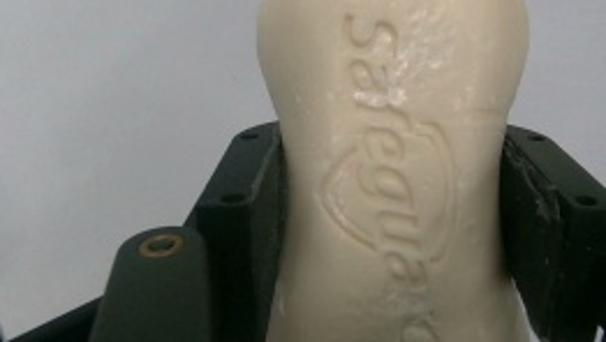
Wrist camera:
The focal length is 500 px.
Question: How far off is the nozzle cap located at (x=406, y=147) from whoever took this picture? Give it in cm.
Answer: I can't see the nozzle cap here.

Question: what is distance between point (x=264, y=303) and the cream soap bar located at (x=396, y=186)
Give it in cm.
Answer: The distance is about 2.9 centimetres.

Question: Point (x=255, y=179) from point (x=12, y=324), distance? Give it in cm.
Answer: It's about 14.2 centimetres.

